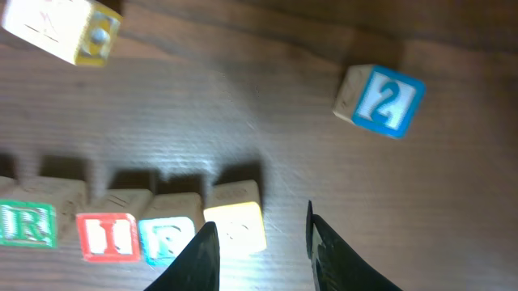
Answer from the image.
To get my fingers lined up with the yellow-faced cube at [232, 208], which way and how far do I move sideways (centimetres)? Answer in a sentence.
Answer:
Compared with the fingertips, the yellow-faced cube at [232, 208] sits off to the side by 1.3 cm left.
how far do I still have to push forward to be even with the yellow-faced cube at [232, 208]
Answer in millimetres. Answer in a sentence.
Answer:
The forward offset of the yellow-faced cube at [232, 208] from the gripper's fingertips along the tool axis is 42 mm.
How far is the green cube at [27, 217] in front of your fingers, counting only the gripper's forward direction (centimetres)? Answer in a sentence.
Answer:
The forward offset of the green cube at [27, 217] from the gripper's fingertips along the tool axis is 3.6 cm.
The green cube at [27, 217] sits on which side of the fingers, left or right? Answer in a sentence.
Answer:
The lateral correction needed for the green cube at [27, 217] is to the left.
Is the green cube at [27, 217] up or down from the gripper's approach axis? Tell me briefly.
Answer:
Move down.
